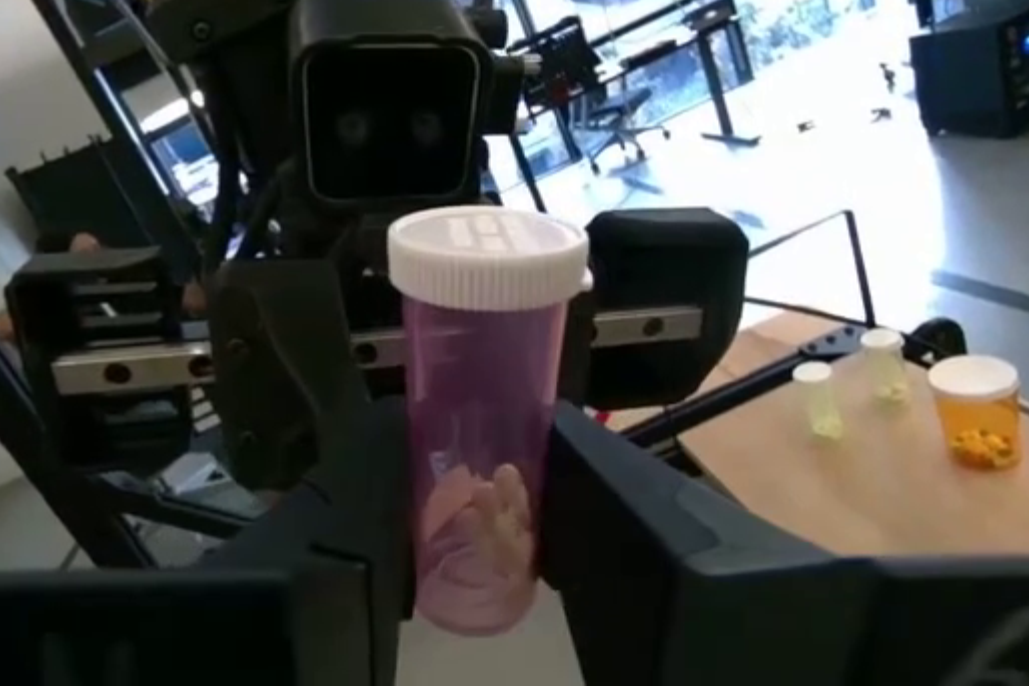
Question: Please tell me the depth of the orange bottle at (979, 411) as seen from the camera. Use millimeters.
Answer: 415 millimeters

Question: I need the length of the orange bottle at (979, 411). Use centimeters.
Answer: 8 centimeters

